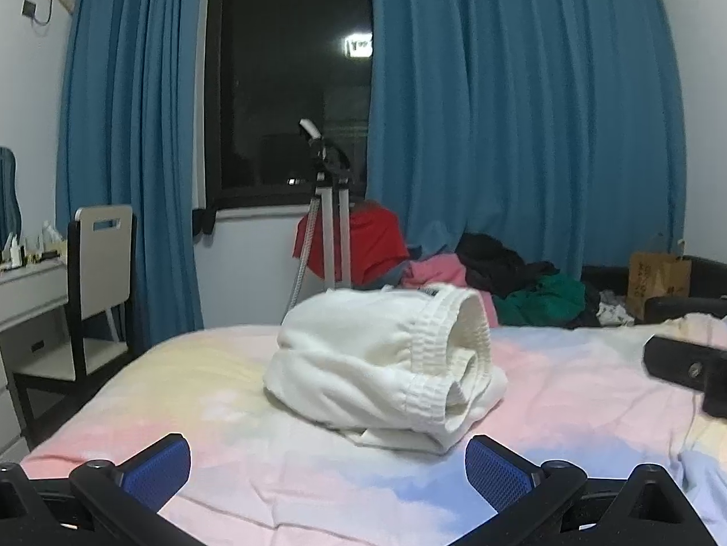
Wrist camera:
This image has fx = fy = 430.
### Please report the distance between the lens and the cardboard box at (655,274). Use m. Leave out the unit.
1.409

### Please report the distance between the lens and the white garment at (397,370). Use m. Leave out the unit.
0.450

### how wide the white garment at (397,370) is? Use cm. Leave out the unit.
18.3

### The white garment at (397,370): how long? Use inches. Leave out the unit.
12.2

